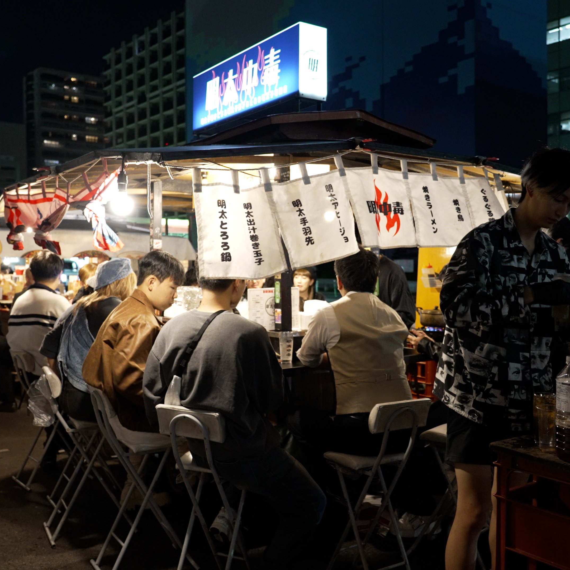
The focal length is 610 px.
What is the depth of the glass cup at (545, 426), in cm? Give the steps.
Edges: (544, 393), (544, 451)
Real span ≈ 21.9 cm
Apparent span = 451 - 393 = 58 px
Distance from the camera = focal length * real span / apparent span = 610 * 21.9 / 58 = 230.3 cm
